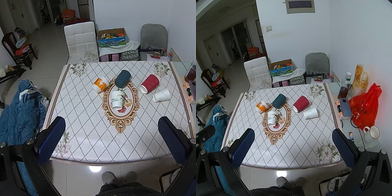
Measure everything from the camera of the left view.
Ignore everything else; how wide is the orange cup at (100,85)? Tell me briefly.
Best guess: 9.7 cm.

Could you check which is nearer to the camera, the printed white cup at (117,100) or the dark teal cup at (122,78)? Tell me briefly.
The printed white cup, it seems.

How far off is the plain white cup at (161,95) from whoever took this picture? Tell me briefly.
59.8 cm from the camera.

